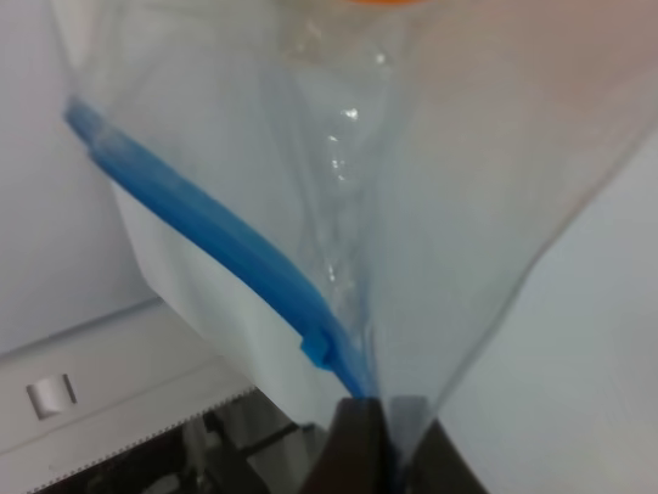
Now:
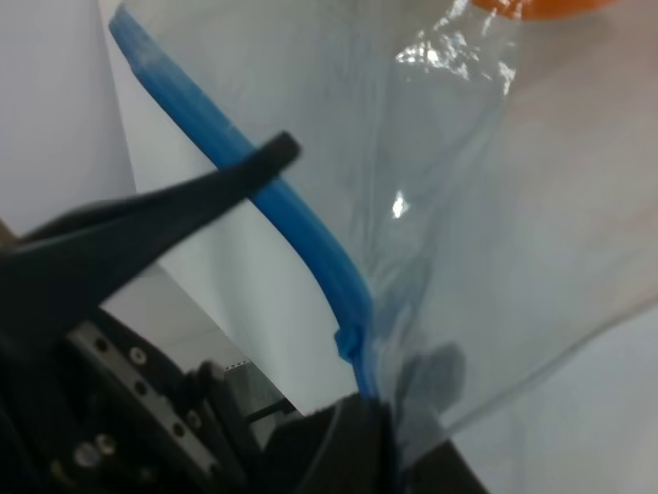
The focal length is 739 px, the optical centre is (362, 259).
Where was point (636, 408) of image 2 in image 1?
[544, 361]
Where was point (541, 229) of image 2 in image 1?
[444, 203]
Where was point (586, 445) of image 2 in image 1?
[512, 405]
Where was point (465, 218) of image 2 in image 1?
[384, 203]
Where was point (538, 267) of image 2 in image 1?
[447, 240]
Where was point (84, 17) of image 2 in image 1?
[55, 60]
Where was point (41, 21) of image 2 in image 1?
[15, 68]
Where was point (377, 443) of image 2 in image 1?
on the gripper
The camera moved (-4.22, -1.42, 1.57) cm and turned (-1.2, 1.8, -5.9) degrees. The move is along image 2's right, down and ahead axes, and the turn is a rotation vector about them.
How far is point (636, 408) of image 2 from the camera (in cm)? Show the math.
Match in image 1: (544, 361)
Lens distortion: small
Without the rotation = (544, 361) rotated by (1.2, -1.8, 5.9) degrees = (509, 361)
Shift in x = 509 − 636 = -127 px
Pixels from centre = 509 − 362 = 147 px
Depth = (focal length × move right − pixels from centre × move ahead) ÷ shift = (739 × (-4.22) − 147 × 1.57) ÷ (-127) = (-3118.58 − 230.79) ÷ (-127) = -3349.37 ÷ (-127) = 26.4 cm
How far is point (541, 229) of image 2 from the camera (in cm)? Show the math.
Match in image 1: (444, 203)
Lens distortion: small
Without the rotation = (444, 203) rotated by (1.2, -1.8, 5.9) degrees = (427, 195)
Shift in x = 427 − 541 = -114 px
Pixels from centre = 427 − 362 = 65 px
Depth = (focal length × move right − pixels from centre × move ahead) ÷ shift = (739 × (-4.22) − 65 × 1.57) ÷ (-114) = (-3118.58 − 102.05) ÷ (-114) = -3220.63 ÷ (-114) = 28.3 cm
